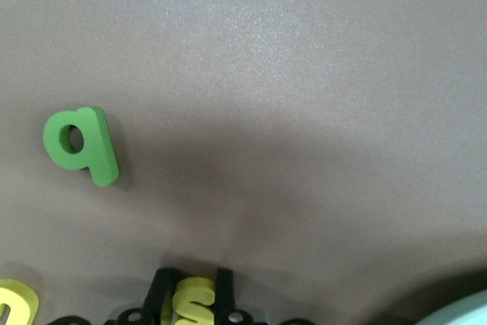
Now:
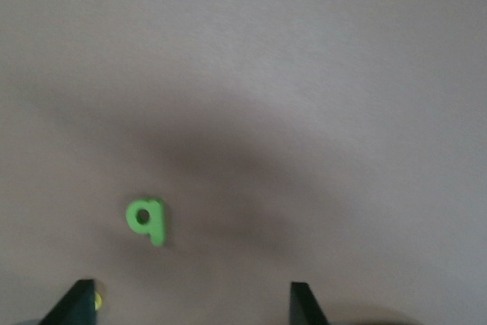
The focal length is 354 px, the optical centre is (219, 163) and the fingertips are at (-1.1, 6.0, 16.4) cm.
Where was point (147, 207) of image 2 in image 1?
[76, 121]
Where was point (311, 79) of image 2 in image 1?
out of view
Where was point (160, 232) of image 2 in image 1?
[105, 162]
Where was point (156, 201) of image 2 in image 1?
[90, 109]
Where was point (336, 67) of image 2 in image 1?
out of view
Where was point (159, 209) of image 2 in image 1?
[98, 123]
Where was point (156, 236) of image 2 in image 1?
[100, 171]
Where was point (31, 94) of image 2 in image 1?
out of view
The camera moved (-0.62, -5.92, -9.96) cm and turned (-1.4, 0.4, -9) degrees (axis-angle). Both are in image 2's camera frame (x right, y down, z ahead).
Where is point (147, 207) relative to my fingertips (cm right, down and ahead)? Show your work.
In image 1: (76, 121)
Lens distortion: small
Corrected for the turn = (76, 121) rotated by (1.4, -0.4, 9) degrees = (82, 90)
Disparity in y = 90 − 207 = -117 px
Pixels from centre = 90 − 163 = -73 px
Depth = (focal length × move down − pixels from centre × move ahead) / disparity = (354 × (-5.92) − (-73) × (-9.96)) / (-117) = (-2095.68 − 727.08) / (-117) = -2822.76 / (-117) = 24.1 cm
Right of the camera = (x − centre x) × depth / focal length = (147 − 219) × 24.1 / 354 = -4.9 cm
Down from the camera = (y − centre y) × depth / focal length = (207 − 163) × 24.1 / 354 = 3.0 cm
Offset = (right, down, depth) − fingertips = (-4.9, 3.0, 24.1) − (-1.1, 6.0, 16.4) = (-3.8, -3.0, 7.7) cm
Would closing now pinch that exact spot? no
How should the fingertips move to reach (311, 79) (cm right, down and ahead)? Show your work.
In image 1: out of view, so can't triangulate
Depth ≈ 22.4 cm
Right of the camera = (x − centre x) × depth / focal length = (311 − 219) × 22.4 / 354 = 5.8 cm
Down from the camera = (y − centre y) × depth / focal length = (79 − 163) × 22.4 / 354 = -5.3 cm
Offset = (right, down, depth) − fingertips = (5.8, -5.3, 22.4) − (-1.1, 6.0, 16.4) = (6.9, -11.3, 6.0) cm
Would closing now pinch that exact spot? no
